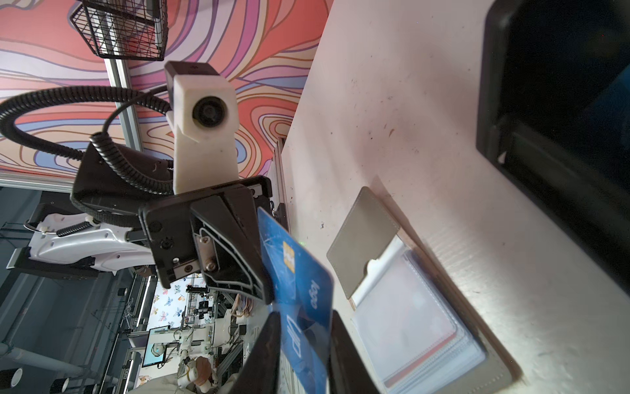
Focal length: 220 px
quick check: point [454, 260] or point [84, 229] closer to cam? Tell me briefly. Point [454, 260] is in front.
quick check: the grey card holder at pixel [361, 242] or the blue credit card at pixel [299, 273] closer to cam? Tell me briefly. The blue credit card is in front.
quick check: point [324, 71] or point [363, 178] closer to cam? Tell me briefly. Point [363, 178] is in front.
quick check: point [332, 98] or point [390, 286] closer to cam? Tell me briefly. Point [390, 286] is in front.
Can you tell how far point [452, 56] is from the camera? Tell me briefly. 16.5 centimeters from the camera.
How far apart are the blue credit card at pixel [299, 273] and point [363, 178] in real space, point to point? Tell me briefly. About 18.6 centimeters apart.
